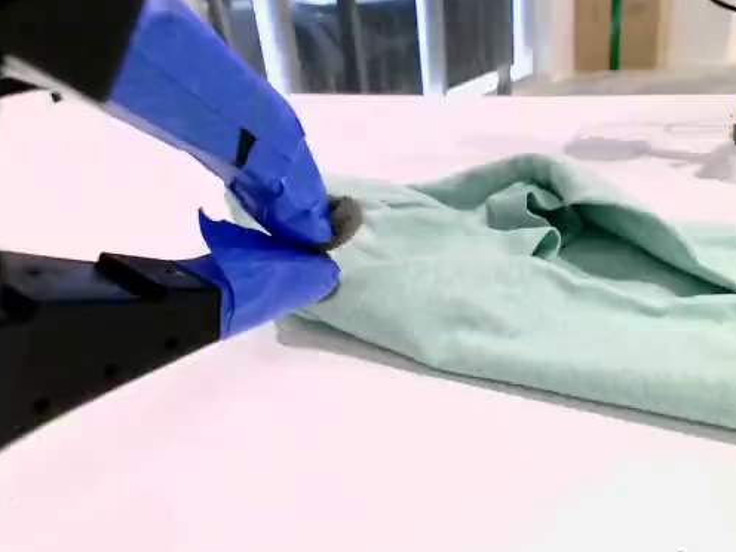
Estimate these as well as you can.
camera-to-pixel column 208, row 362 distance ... 24.3 centimetres
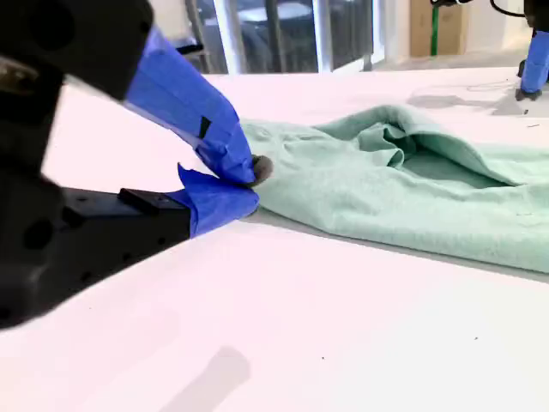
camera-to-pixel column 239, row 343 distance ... 15.4 centimetres
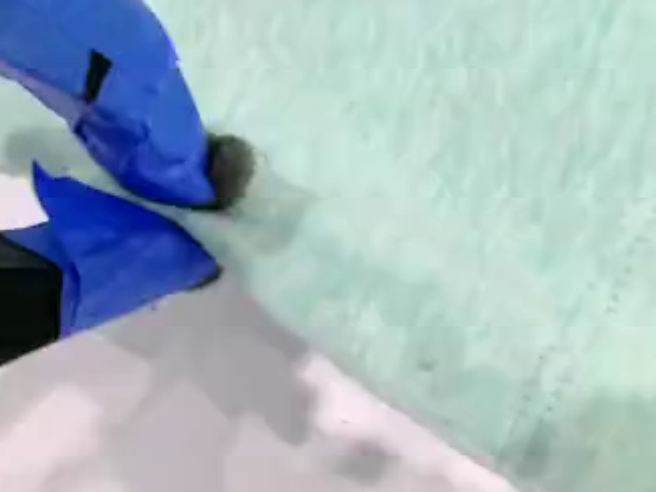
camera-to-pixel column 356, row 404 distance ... 14.4 centimetres
